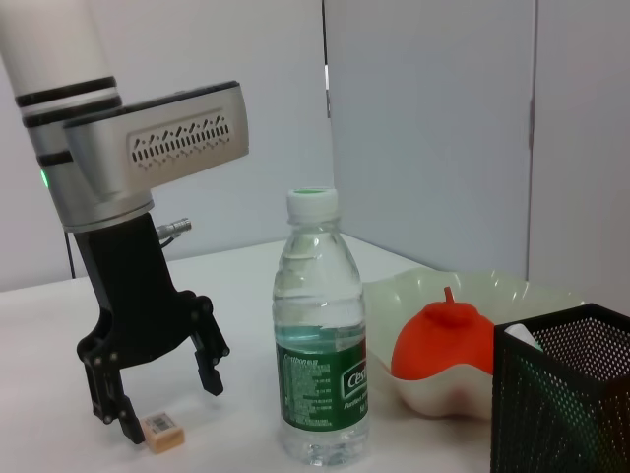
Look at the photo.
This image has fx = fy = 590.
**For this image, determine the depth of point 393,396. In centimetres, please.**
About 46.6 centimetres from the camera.

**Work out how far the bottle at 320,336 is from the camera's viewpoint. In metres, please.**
About 0.363 metres from the camera.

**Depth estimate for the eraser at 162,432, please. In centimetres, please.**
It's 41.5 centimetres away.

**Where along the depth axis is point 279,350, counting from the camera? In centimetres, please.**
37.9 centimetres, roughly.

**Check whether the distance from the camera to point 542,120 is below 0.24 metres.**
nope

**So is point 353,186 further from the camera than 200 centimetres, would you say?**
nope

